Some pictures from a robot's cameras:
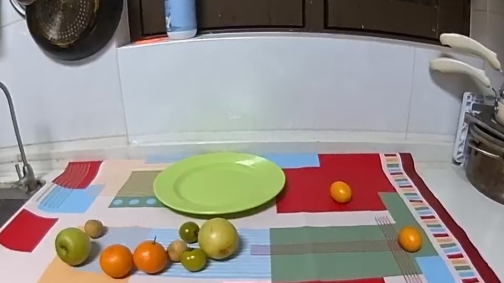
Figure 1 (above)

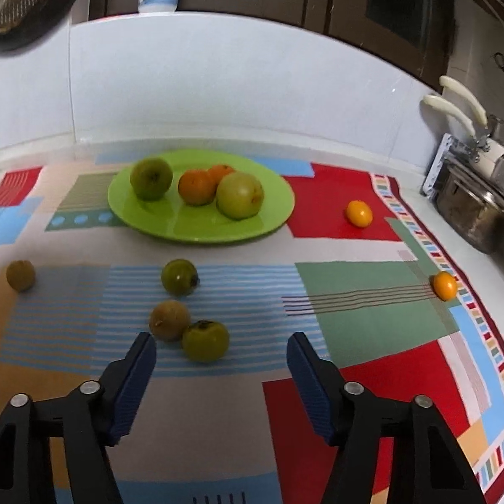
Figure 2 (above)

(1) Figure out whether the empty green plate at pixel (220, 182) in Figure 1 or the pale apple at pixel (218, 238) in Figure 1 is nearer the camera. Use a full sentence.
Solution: Of the pale apple at pixel (218, 238) in Figure 1 and the empty green plate at pixel (220, 182) in Figure 1, the camera is closer to the pale apple.
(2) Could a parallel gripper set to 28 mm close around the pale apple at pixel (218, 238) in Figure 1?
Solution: nope
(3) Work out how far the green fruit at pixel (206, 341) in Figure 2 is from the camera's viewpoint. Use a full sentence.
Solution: Looking through the camera, the green fruit at pixel (206, 341) in Figure 2 is about 148 mm away.
